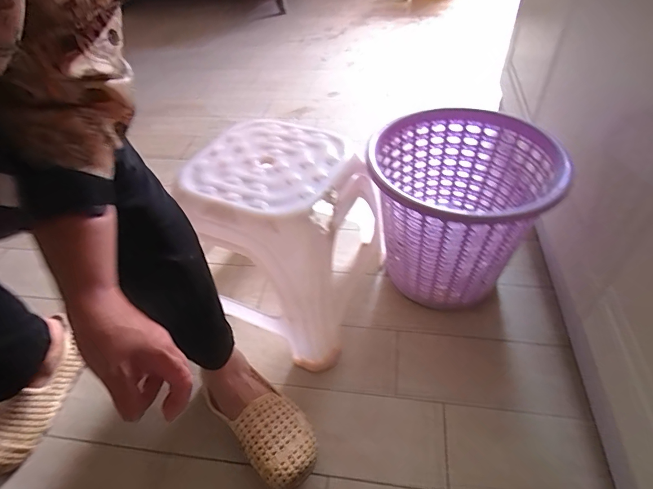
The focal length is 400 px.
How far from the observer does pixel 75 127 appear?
0.30 m

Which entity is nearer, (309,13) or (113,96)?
(113,96)

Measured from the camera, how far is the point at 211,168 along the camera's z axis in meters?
0.58

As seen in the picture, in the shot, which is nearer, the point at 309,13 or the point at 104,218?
the point at 104,218

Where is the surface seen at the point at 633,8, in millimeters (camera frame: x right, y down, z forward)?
(369, -285, 484)

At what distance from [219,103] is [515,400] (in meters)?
1.20

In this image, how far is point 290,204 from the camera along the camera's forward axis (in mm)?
508

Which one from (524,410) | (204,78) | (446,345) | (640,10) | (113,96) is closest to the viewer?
(113,96)

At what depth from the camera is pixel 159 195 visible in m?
0.45

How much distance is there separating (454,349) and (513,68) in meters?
0.65

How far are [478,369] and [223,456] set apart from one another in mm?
399

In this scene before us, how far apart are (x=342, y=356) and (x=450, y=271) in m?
0.22

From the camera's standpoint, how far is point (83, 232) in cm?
31.3

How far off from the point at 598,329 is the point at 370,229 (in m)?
0.41

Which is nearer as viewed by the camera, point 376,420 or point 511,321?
point 376,420

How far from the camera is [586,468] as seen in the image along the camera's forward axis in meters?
0.52

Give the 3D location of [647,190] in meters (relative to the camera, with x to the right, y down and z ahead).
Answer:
(0.419, -0.071, 0.526)

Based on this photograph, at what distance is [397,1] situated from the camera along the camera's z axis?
200.2 centimetres

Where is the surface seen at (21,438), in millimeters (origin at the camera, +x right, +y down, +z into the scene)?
(-429, 272, 566)

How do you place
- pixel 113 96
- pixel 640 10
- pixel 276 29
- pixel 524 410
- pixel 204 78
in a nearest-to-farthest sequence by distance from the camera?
pixel 113 96
pixel 640 10
pixel 524 410
pixel 204 78
pixel 276 29

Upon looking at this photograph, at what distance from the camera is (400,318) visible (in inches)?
27.57

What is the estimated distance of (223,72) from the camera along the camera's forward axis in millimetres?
1495

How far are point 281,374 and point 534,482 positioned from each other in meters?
0.38
